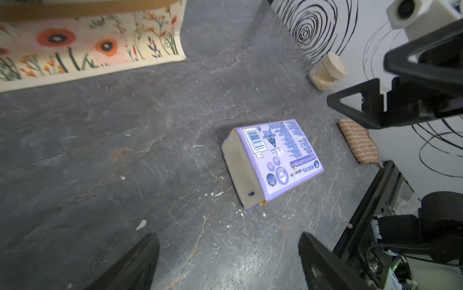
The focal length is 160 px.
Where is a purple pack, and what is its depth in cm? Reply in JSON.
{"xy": [270, 157], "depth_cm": 21.7}
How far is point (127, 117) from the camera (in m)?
0.22
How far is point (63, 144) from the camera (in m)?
0.18
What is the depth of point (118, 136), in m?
0.20
